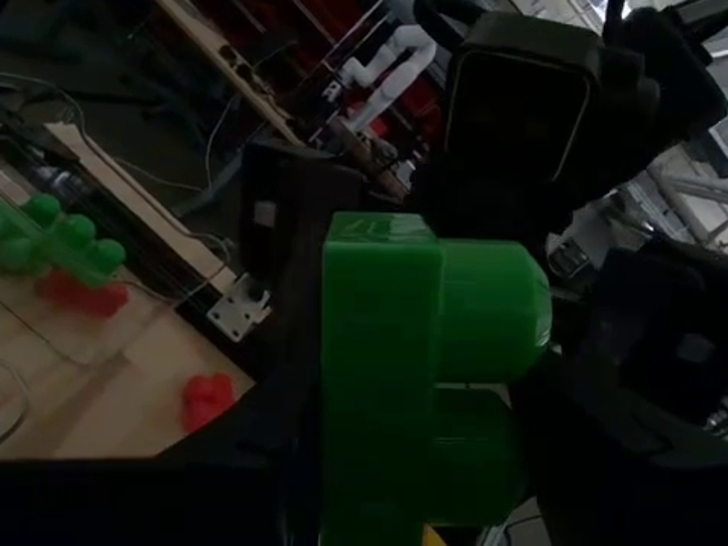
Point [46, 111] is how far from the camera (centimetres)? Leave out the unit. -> 62.7
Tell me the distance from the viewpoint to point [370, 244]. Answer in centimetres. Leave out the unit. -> 7.7
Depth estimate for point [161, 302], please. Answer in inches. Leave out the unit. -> 22.5
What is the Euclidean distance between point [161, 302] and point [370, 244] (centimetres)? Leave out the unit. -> 54.8
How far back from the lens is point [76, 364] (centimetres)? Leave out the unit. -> 42.2
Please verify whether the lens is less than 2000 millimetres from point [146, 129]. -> no
